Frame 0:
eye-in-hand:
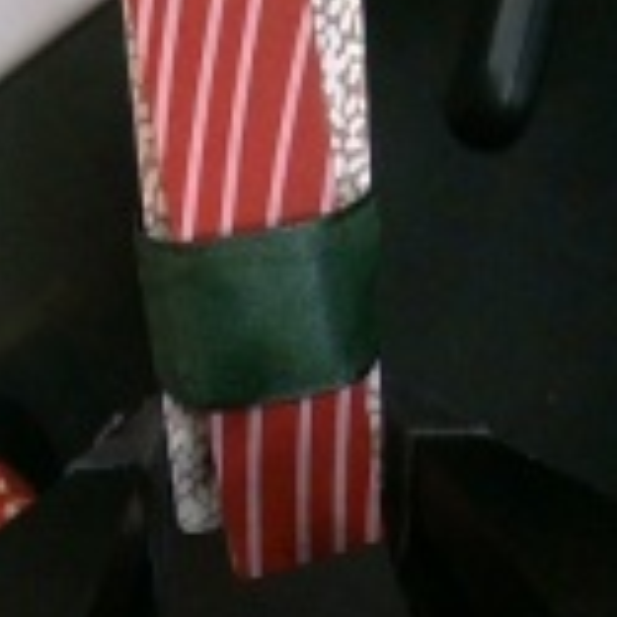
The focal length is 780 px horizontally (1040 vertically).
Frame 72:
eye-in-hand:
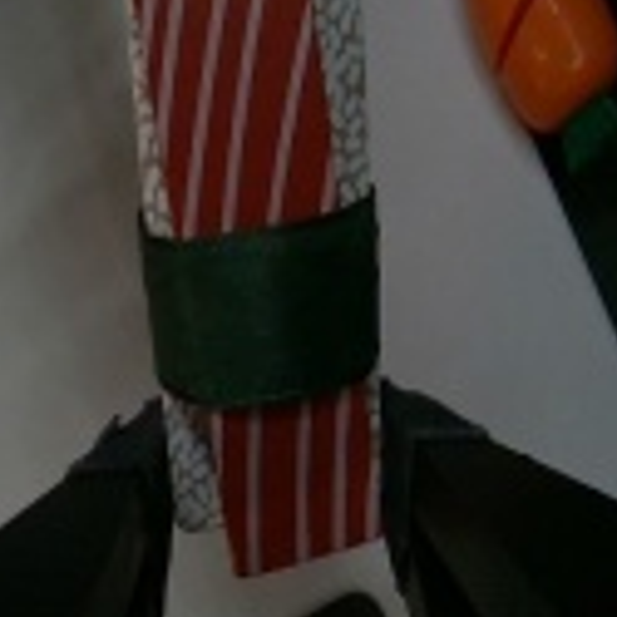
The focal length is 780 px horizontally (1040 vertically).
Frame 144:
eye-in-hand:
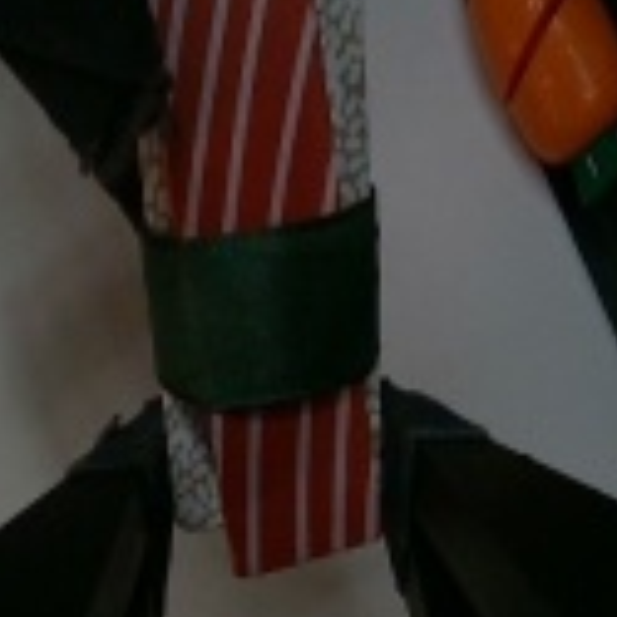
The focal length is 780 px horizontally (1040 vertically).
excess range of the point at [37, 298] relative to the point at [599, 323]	4.7 centimeters
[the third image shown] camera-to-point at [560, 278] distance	27.9 centimeters
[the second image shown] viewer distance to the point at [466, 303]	28.7 centimeters
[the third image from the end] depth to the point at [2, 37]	18.7 centimeters
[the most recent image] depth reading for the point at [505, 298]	28.2 centimeters
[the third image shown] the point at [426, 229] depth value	29.1 centimeters
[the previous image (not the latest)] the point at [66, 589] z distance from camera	8.2 centimeters
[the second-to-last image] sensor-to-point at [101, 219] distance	32.8 centimeters
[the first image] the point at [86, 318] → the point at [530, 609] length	14.9 centimeters
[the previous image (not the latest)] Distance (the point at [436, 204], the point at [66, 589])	23.1 centimeters
